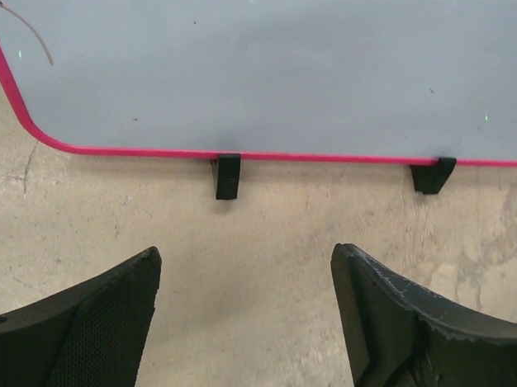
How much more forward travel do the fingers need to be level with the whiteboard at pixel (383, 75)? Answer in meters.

0.089 meters more.

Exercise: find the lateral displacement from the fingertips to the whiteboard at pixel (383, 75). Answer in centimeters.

6.7 centimeters right, roughly.

